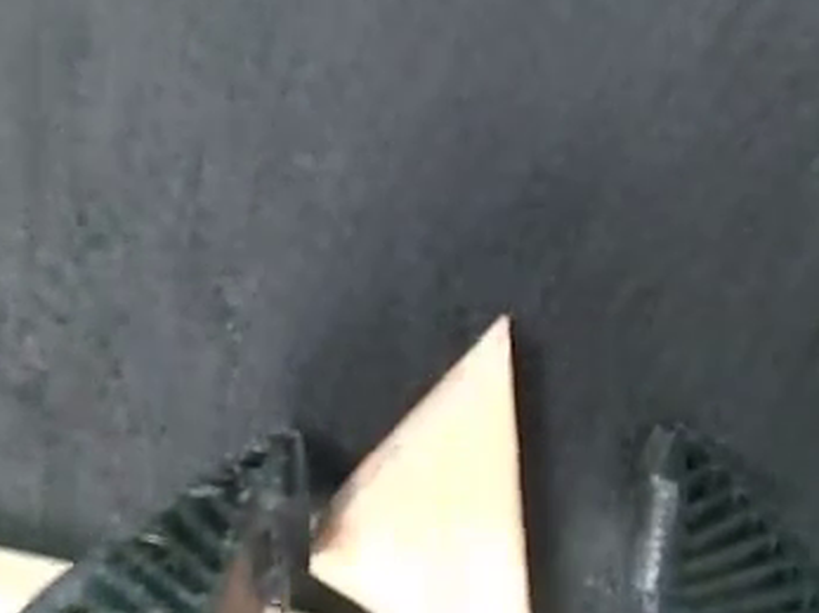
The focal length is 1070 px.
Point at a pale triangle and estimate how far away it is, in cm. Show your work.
Position in the image: (454, 517)
Edge pixels: (317, 533), (521, 518)
Span in the image = √((521 - 317)² + (533 - 518)²) = 205 px
Physical span ≈ 2.3 cm
Depth = focal length × physical span / span in the image = 1070 × 2.3 / 205 = 12.0 cm
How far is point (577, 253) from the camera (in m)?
0.112
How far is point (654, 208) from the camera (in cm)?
11.0
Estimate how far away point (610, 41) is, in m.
0.103
